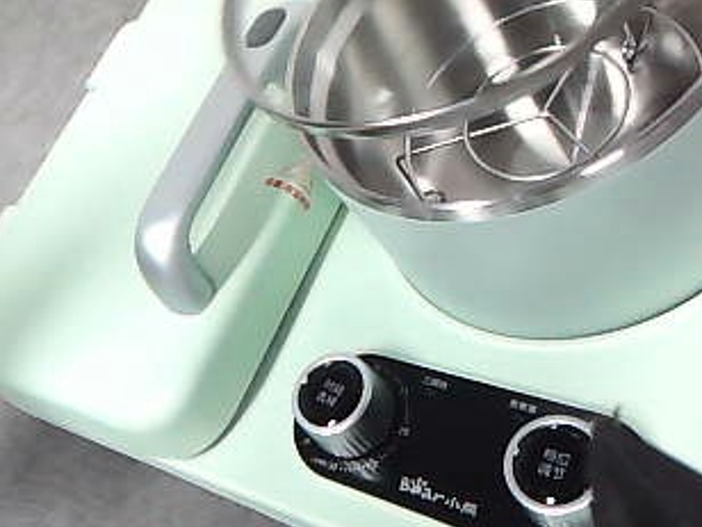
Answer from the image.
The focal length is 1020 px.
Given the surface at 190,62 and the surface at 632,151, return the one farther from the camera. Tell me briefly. The surface at 190,62 is further away.
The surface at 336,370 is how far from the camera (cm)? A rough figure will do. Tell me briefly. It's about 38 cm away.
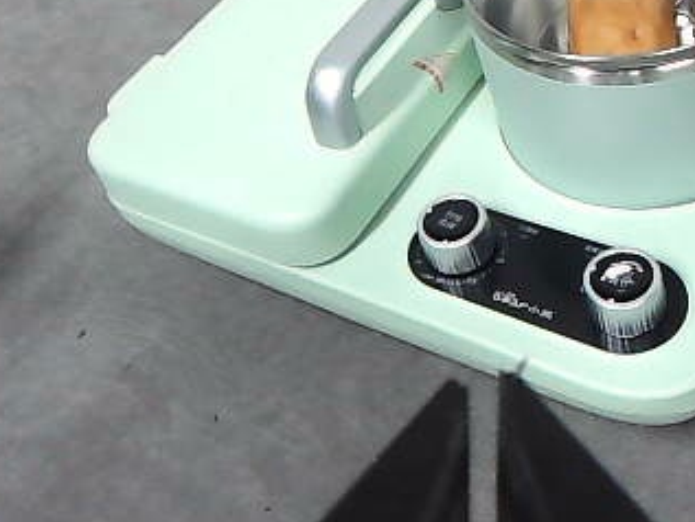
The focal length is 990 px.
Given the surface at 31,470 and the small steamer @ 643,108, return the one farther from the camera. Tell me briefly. The surface at 31,470 is further away.
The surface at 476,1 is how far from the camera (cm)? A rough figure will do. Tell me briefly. It's about 44 cm away.
